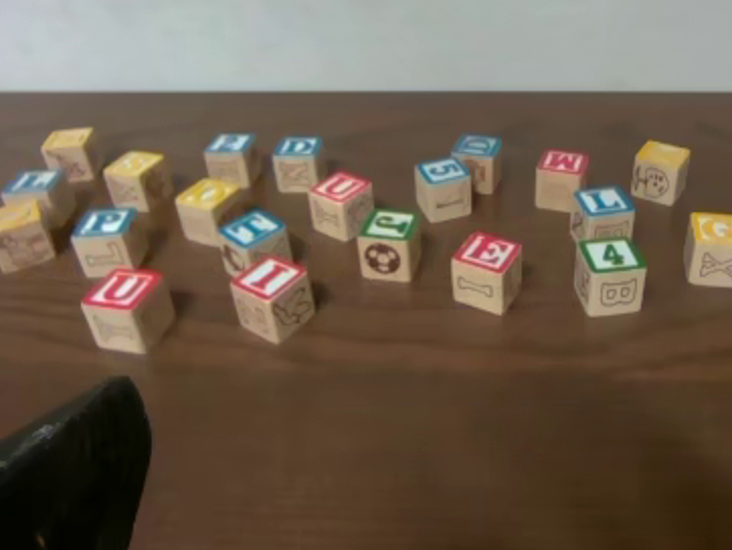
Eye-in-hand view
If you swept your eyes up from the bottom edge of the picture, which of the light-wood cube located at (130, 312) or the yellow-faced cube located at (660, 170) would you come to first? the light-wood cube
If the robot exchanged the positions of the light-wood cube located at (130, 312) and the yellow-faced cube located at (660, 170), would the yellow-faced cube located at (660, 170) appear on the right or left of the light-wood cube located at (130, 312)? left
Which way should the gripper drift, right or left, to steer clear of the yellow-faced cube located at (660, 170)? left
